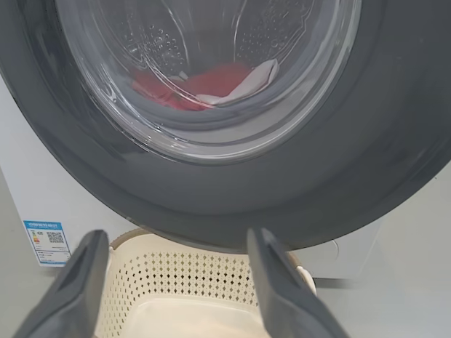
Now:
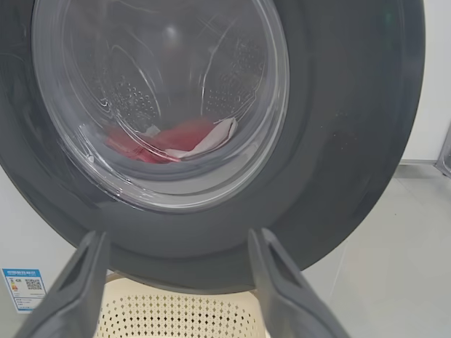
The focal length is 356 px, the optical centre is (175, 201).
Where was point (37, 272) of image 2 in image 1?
[59, 225]
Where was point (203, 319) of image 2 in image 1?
[229, 279]
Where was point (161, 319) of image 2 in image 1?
[185, 277]
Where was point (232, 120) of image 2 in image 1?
[273, 62]
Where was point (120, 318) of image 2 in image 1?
[143, 274]
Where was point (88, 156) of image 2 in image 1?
[112, 98]
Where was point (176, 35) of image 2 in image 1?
out of view
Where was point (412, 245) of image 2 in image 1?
out of view
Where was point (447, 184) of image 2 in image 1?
out of view
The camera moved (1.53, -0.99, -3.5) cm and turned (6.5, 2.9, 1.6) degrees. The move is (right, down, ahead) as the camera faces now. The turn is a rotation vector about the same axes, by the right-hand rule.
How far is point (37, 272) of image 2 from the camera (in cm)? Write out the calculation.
In image 1: (59, 225)
Lens distortion: small
Without the rotation = (59, 225) rotated by (-6.5, -2.9, -1.6) degrees = (38, 271)
Disparity in x = 38 - 37 = 1 px, too small to triangulate
Estimated depth: about 58.2 cm
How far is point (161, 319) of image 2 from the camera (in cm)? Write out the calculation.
In image 1: (185, 277)
Lens distortion: small
Without the rotation = (185, 277) rotated by (-6.5, -2.9, -1.6) degrees = (170, 320)
Disparity in x = 170 - 161 = 9 px, too small to triangulate
Estimated depth: about 59.4 cm
